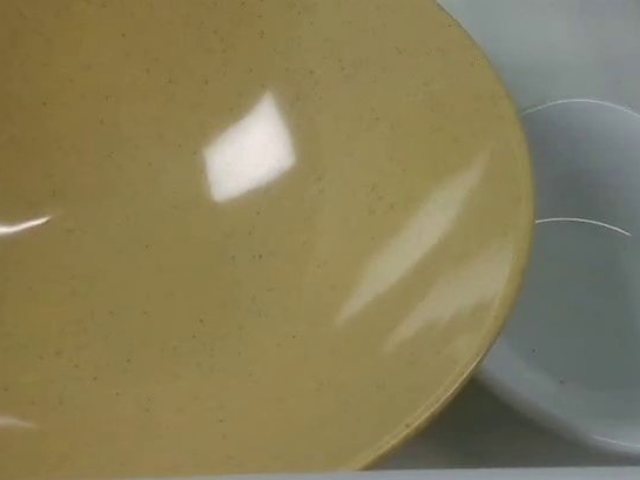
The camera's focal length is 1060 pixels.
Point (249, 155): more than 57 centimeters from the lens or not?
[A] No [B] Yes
A
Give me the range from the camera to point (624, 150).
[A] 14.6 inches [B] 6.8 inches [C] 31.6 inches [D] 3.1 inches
A
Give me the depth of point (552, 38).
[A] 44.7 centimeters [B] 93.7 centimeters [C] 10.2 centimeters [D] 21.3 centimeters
A
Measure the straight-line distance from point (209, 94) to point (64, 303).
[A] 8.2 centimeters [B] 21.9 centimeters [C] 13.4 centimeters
A
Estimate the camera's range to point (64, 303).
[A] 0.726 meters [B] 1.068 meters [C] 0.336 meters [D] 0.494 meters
C
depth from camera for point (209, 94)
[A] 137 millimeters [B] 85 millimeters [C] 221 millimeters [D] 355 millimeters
D
